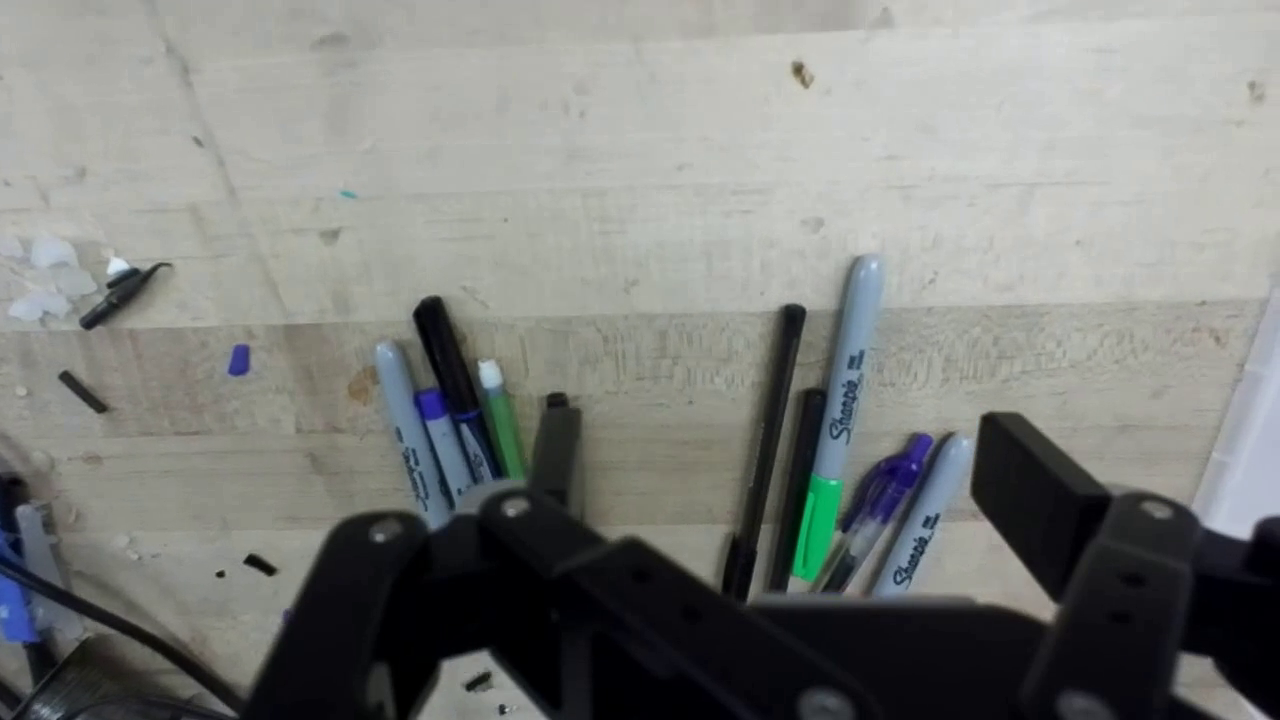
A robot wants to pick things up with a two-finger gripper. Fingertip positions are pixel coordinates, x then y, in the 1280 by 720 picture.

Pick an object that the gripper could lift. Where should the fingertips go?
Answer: [[368, 326], [498, 497]]

